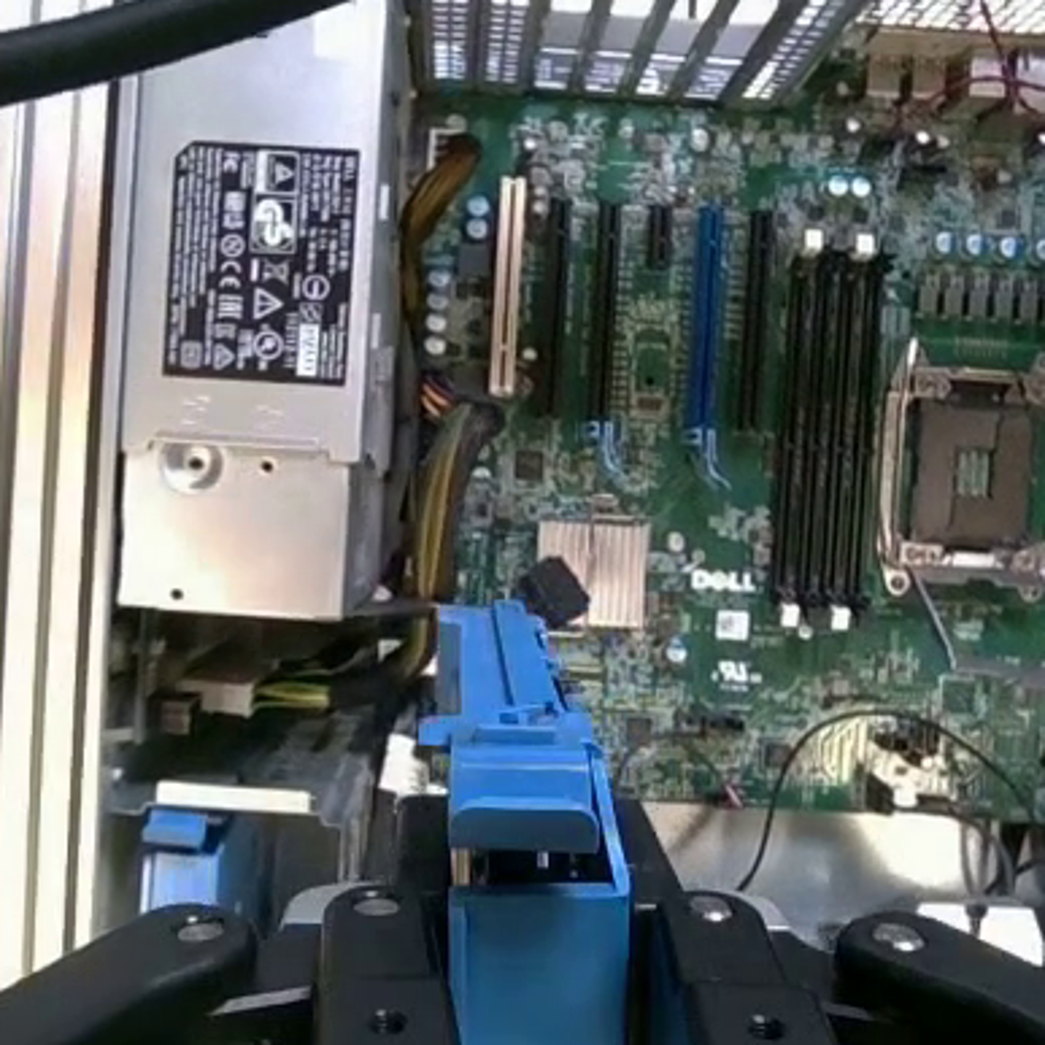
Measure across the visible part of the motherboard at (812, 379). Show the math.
True span ~ 29.9 cm
Opposite edges: (802, 803), (819, 87)
Apparent span = sqrt((819 - 802)**2 + (803 - 87)**2) = 716 px
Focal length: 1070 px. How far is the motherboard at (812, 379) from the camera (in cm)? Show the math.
Distance = focal length * true span / apparent span = 1070 * 29.9 / 716 = 44.7 cm
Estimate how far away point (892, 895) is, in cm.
45.8
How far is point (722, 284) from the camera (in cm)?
43.9
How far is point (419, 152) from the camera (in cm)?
43.3
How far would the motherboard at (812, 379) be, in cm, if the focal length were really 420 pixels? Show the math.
Distance = focal length * true span / apparent span = 420 * 29.9 / 716 = 17.5 cm
